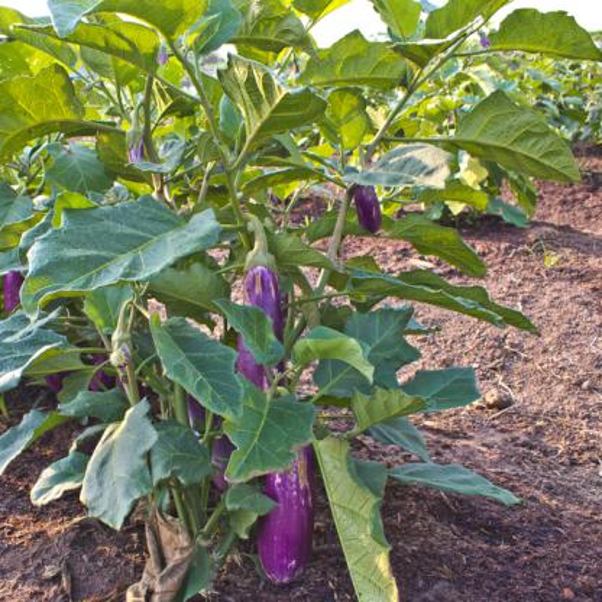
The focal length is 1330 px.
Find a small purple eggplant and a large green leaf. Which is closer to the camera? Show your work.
Small purple eggplant: at (288, 521), depth ≈ 145.6 cm
Large green leaf: at (113, 248), depth ≈ 123.9 cm
Comparison: 123.9 < 145.6
Answer: large green leaf
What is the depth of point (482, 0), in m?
1.332
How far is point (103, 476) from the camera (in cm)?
133.4
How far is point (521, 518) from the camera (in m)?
1.718
